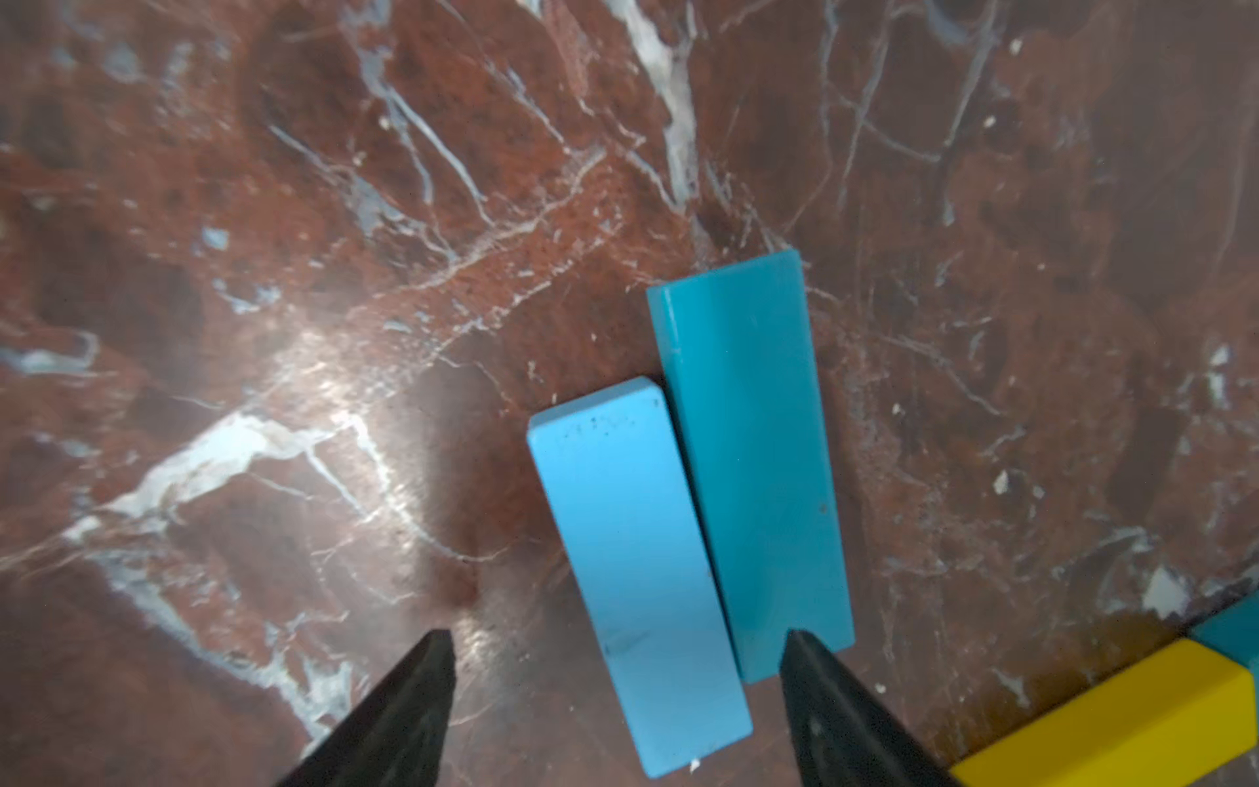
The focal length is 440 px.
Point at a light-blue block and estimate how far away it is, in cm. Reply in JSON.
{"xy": [600, 441], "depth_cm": 9.0}
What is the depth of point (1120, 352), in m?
0.122
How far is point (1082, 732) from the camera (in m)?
0.135
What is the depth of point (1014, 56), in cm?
10.2
